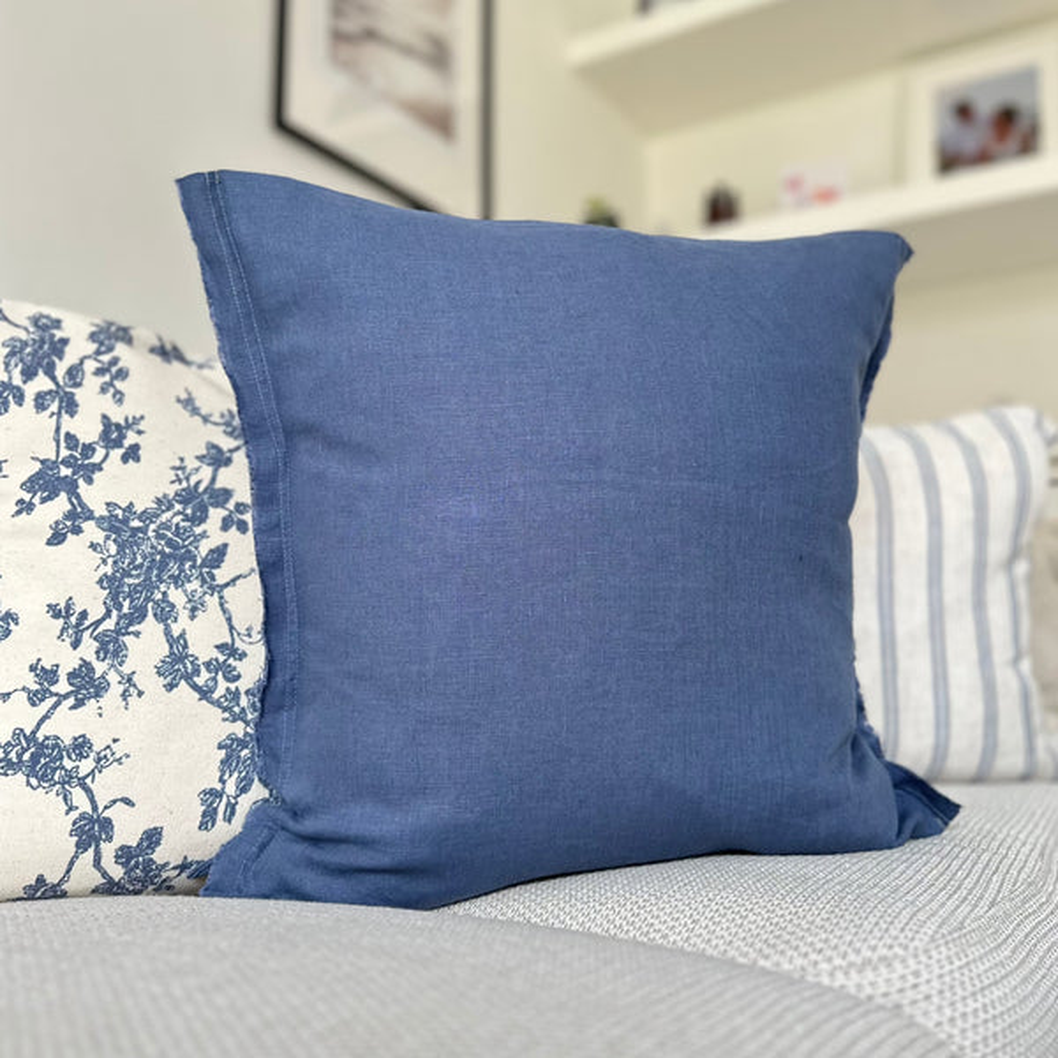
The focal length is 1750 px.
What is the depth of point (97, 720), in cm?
119.4
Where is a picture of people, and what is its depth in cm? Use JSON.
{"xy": [988, 120], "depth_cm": 257.2}
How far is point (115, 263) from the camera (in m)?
1.860
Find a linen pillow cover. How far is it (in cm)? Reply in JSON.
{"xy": [547, 543], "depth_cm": 115.6}
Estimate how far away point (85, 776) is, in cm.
118.4
